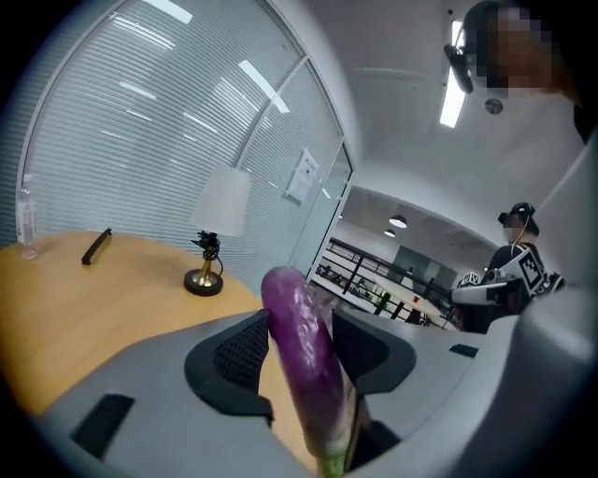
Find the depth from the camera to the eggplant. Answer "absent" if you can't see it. I'd say 0.081 m.
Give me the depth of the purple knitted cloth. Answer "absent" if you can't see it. absent
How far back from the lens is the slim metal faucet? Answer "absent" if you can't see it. absent
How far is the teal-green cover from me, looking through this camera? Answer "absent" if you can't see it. absent
